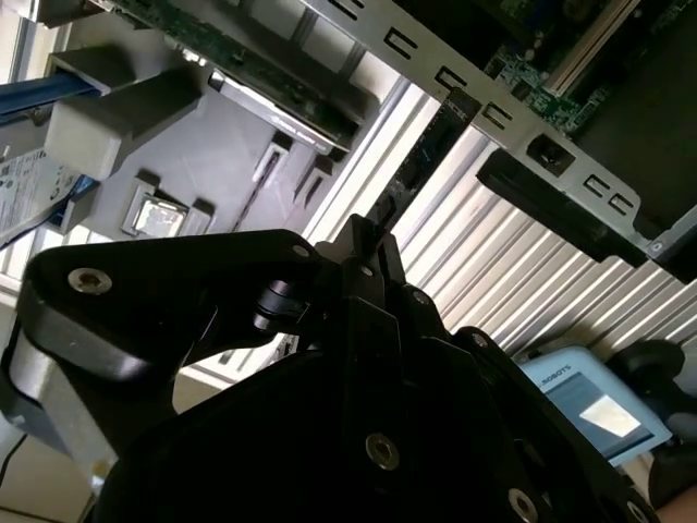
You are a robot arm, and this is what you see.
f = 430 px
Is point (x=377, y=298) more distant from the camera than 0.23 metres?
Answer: no
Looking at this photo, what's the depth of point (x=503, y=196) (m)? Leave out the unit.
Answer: 0.215
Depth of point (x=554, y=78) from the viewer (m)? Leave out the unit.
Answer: 0.292
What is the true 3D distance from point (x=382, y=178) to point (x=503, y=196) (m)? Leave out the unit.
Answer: 0.145
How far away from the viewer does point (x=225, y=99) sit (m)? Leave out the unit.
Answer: 0.308
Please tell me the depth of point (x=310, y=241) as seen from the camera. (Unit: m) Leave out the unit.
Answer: 0.376
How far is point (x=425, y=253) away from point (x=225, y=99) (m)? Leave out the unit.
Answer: 0.205
